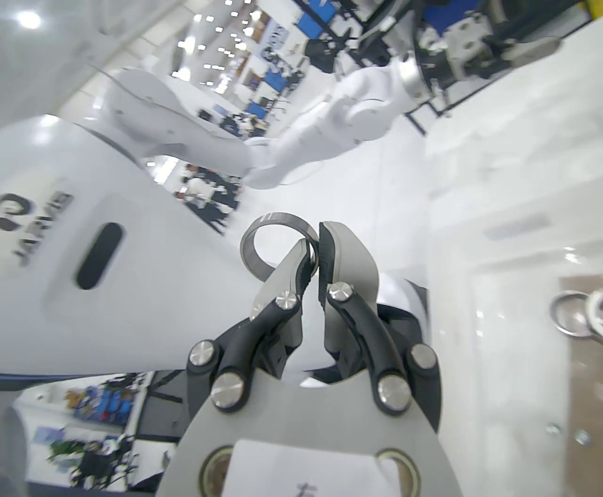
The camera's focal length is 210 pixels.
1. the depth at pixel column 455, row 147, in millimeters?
401 millimeters
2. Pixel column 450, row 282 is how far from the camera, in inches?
12.1 inches
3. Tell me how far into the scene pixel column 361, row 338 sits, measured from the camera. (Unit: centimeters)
7.0 centimeters
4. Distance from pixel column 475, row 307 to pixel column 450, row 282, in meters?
0.043 meters
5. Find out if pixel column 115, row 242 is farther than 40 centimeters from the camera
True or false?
false
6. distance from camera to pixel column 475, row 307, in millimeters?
276 millimeters
